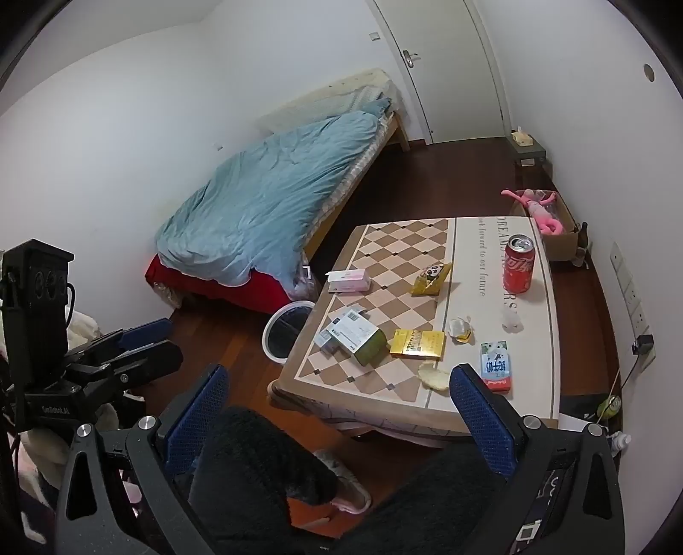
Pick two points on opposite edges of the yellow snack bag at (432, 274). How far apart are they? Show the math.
Real size ≈ 8.1 cm
Edge pixels: (422, 295), (439, 262)
Size in pixels = √((439 − 422)² + (295 − 262)²) = 37 px
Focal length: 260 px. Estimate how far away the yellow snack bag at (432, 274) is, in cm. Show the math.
Depth = focal length × real size ÷ size in pixels = 260 × 8.1 ÷ 37 = 56.9 cm
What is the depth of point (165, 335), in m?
0.212
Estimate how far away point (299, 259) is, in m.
0.929
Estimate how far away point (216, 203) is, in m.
1.703
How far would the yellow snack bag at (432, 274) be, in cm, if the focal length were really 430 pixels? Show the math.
Depth = focal length × real size ÷ size in pixels = 430 × 8.1 ÷ 37 = 94.1 cm
